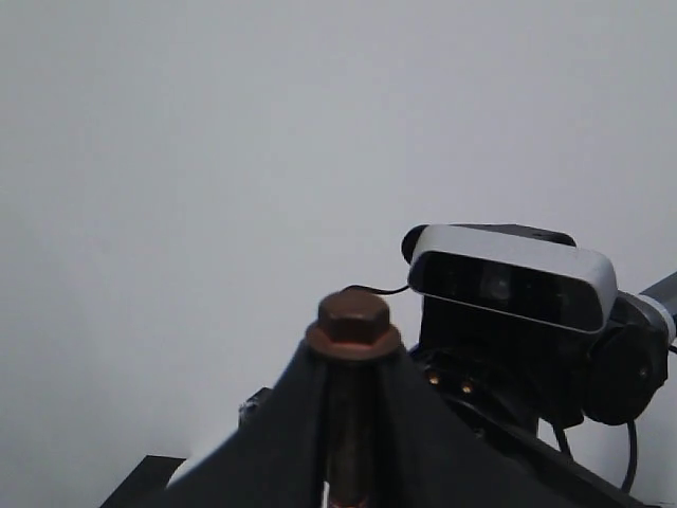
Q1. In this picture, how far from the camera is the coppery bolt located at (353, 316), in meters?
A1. 0.101 meters

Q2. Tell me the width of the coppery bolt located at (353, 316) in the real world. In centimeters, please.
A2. 1.4 centimeters

